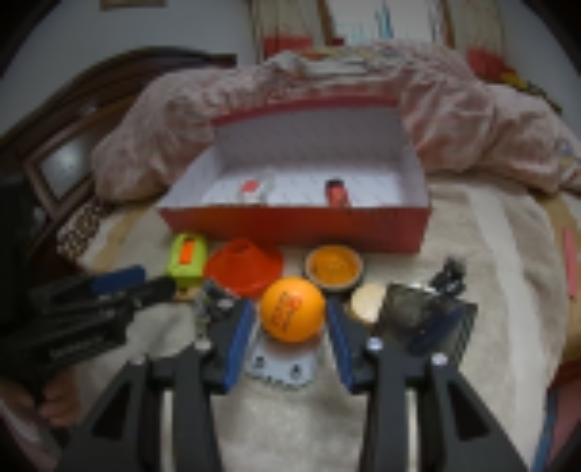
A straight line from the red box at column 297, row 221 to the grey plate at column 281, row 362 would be 0.11 m long.
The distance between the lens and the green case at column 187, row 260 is 0.19 m.
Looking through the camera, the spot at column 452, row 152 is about 0.23 m away.
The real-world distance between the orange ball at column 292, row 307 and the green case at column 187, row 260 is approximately 0.12 m.
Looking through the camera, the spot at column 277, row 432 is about 0.09 m away.
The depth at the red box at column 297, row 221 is 0.18 m.
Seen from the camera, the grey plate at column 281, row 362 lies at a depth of 0.12 m.
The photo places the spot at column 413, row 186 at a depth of 0.20 m.
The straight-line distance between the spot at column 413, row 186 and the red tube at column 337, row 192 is 0.08 m.
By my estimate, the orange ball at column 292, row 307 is 0.12 m from the camera.
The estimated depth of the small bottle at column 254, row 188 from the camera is 0.23 m.
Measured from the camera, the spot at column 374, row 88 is 0.24 m away.
